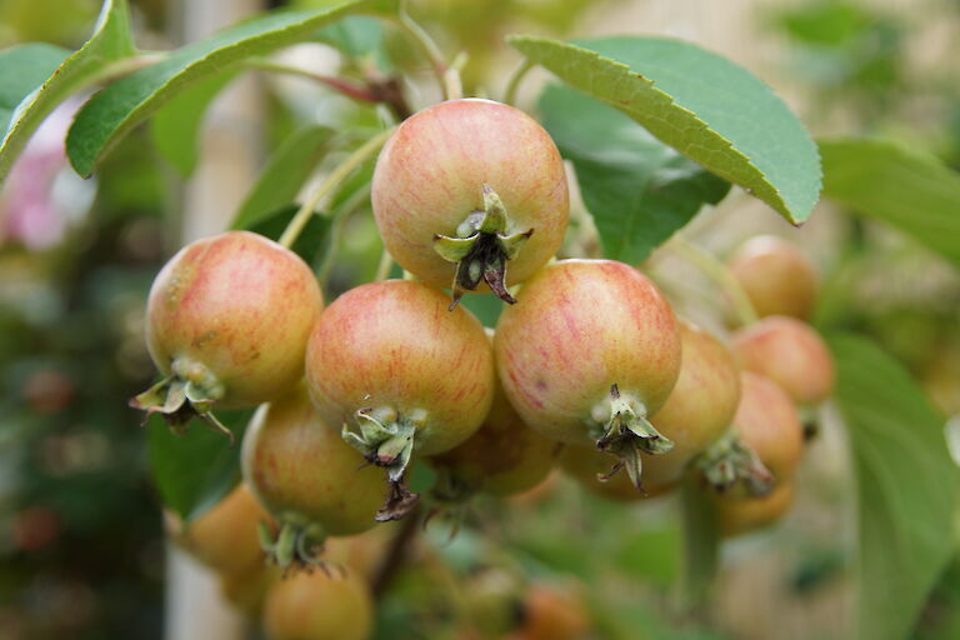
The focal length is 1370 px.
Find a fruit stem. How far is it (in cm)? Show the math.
Location: (331, 185)
Edge pixels: (279, 241), (391, 126)
Apparent span = sqrt((391 - 279)^2 + (241 - 126)^2) = 161 px
Physical span: about 2.9 cm
Distance = focal length * physical span / apparent span = 1370 * 2.9 / 161 = 24.7 cm
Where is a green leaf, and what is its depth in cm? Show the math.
Location: (696, 111)
Edge pixels: (514, 36), (819, 176)
Apparent span = sqrt((819 - 514)^2 + (176 - 36)^2) = 336 px
Physical span: about 5.2 cm
Distance = focal length * physical span / apparent span = 1370 * 5.2 / 336 = 21.2 cm
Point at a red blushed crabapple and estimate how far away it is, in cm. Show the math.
Location: (399, 375)
Edge pixels: (379, 283), (411, 508)
Apparent span = sqrt((411 - 379)^2 + (508 - 283)^2) = 227 px
Physical span: about 3.3 cm
Distance = focal length * physical span / apparent span = 1370 * 3.3 / 227 = 19.9 cm
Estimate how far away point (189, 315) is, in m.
0.209
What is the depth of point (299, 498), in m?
0.219
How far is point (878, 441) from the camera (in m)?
0.310
